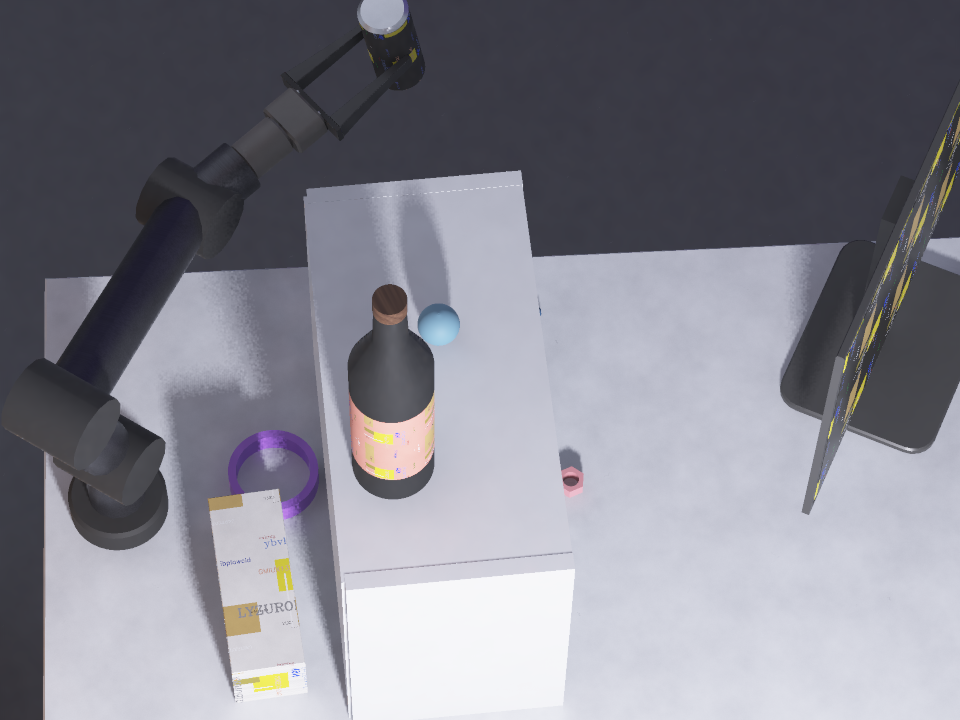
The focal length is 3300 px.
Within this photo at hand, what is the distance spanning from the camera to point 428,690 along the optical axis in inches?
125.70

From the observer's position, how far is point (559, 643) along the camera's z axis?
3128mm

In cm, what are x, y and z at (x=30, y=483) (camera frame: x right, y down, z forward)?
(-56.8, 15.6, 417.0)

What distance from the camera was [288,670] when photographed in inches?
126.34

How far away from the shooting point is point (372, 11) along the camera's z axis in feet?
10.986

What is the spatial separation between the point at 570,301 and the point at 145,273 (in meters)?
0.498

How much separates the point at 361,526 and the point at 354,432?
105 millimetres

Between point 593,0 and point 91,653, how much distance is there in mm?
1580

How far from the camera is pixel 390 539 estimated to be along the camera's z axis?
2998mm

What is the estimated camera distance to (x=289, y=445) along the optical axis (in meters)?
3.385

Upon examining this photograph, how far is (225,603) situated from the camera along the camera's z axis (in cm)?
323.0

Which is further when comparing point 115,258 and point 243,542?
point 115,258

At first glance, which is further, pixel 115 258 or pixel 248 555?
pixel 115 258

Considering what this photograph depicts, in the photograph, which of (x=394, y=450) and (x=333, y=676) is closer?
(x=394, y=450)

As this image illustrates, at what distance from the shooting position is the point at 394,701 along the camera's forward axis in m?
3.207

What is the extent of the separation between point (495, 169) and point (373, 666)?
1.394 meters

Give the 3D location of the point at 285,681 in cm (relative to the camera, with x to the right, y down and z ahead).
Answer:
(-19.1, 31.5, 323.1)
